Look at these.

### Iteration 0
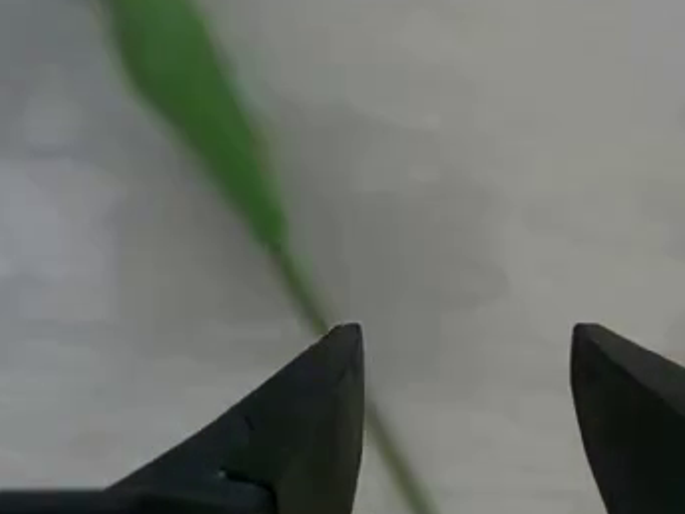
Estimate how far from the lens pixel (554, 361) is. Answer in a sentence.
It's 0.187 meters away.

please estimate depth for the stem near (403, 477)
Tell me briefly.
0.191 meters.

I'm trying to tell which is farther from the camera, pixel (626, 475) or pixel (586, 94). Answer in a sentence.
Pixel (586, 94) lies farther out.

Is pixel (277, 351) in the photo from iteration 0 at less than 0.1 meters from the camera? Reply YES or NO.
NO


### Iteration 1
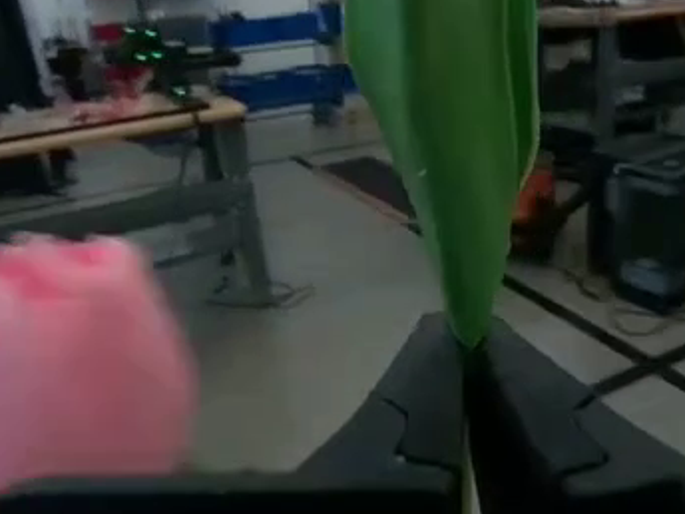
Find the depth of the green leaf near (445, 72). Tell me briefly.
About 0.085 meters.

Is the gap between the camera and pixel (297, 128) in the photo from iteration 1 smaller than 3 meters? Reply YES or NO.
NO

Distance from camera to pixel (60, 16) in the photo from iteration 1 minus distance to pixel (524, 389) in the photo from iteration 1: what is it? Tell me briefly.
4.609 meters.

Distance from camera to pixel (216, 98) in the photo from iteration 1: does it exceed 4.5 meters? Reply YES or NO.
NO

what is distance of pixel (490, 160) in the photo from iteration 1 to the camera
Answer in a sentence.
I'd estimate 0.089 meters.

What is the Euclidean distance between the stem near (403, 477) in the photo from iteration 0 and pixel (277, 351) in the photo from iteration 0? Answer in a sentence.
It comes to 0.053 meters.

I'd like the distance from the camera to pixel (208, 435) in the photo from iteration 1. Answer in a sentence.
It's 2.045 meters away.

